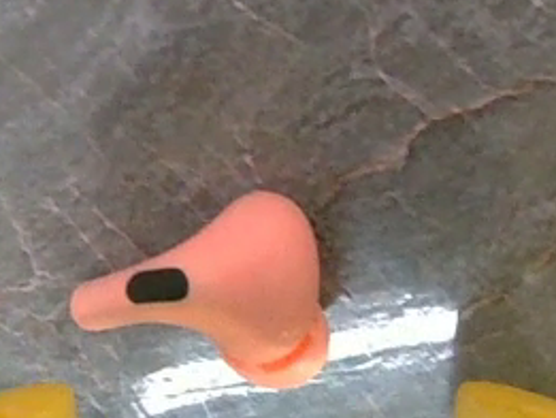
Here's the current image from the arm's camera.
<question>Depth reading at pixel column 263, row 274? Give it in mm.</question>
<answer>90 mm</answer>
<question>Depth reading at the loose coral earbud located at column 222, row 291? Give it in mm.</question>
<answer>90 mm</answer>
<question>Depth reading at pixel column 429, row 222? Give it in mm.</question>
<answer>92 mm</answer>
